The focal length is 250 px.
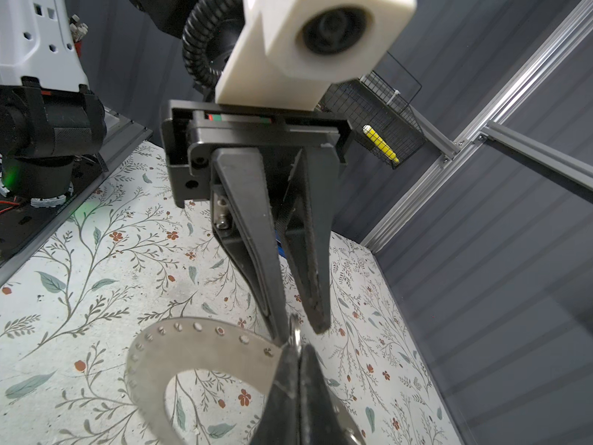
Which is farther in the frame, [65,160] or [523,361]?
[523,361]

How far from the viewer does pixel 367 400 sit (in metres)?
0.410

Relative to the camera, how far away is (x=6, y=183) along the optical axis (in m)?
0.305

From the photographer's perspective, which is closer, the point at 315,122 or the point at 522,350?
the point at 315,122

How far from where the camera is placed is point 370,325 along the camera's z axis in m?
0.552

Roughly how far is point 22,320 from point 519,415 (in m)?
0.724

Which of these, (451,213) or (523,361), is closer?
(523,361)

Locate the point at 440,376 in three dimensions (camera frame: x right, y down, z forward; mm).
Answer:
(329, 327, 572)

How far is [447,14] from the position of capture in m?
0.534

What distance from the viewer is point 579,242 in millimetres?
446

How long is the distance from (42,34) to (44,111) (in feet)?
0.226

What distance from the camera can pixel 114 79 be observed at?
0.548m

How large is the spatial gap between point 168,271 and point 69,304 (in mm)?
112

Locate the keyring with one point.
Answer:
(204,347)

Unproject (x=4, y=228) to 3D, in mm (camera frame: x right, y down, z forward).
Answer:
(-330, 6, 286)

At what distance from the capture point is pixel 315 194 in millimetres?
122

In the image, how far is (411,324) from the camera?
67.4cm

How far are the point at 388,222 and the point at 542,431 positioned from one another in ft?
1.748

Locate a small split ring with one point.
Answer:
(295, 331)
